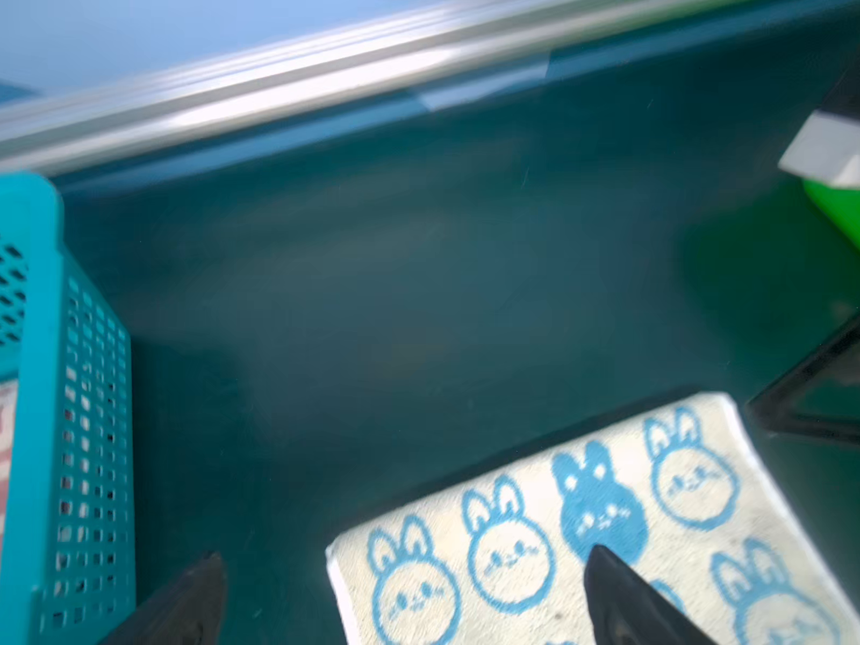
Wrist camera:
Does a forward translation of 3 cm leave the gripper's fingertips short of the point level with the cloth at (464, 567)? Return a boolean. True
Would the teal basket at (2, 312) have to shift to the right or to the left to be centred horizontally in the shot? Right
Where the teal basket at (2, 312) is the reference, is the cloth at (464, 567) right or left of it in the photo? Right
